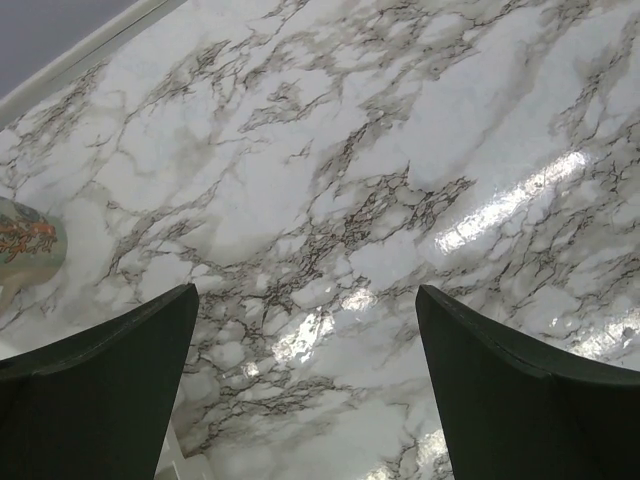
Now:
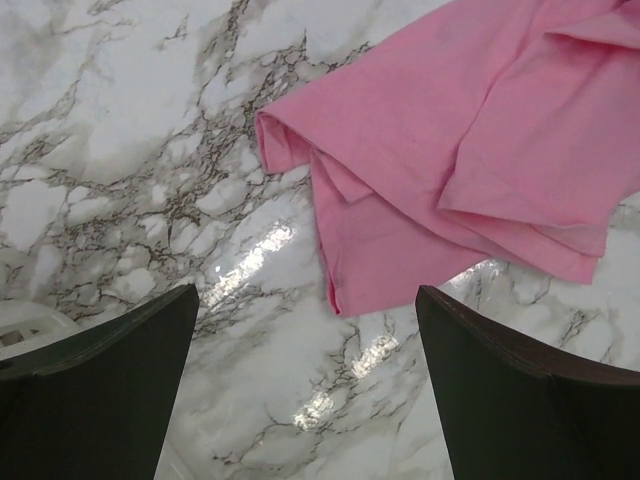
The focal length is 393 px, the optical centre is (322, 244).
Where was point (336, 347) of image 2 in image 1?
[393, 455]
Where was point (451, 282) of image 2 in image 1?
hidden
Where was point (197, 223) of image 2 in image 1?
[289, 312]
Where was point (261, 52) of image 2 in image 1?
[368, 175]
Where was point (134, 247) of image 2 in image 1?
[233, 322]
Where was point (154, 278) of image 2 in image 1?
[244, 352]
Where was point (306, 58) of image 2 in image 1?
[406, 184]
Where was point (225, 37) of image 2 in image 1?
[340, 159]
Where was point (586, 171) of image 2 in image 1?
out of view
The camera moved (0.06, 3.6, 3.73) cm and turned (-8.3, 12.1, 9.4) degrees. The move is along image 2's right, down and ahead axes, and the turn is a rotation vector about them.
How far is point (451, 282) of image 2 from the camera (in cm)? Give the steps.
Same point in image 1: hidden, so can't triangulate
Depth ≈ 30.1 cm
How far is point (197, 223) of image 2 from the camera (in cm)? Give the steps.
Same point in image 1: (289, 312)
Lens distortion: small
Without the rotation = (289, 312) rotated by (8.3, -12.1, -9.4) degrees = (211, 267)
Shift in y = 267 − 223 = 44 px
Pixels from centre = 267 − 244 = 23 px
Depth = (focal length × move down − pixels from centre × move ahead) / shift = (393 × 3.6 − 23 × 3.73) / 44 = (1414.8 − 85.79) / 44 = 1329.01 / 44 = 30.2 cm
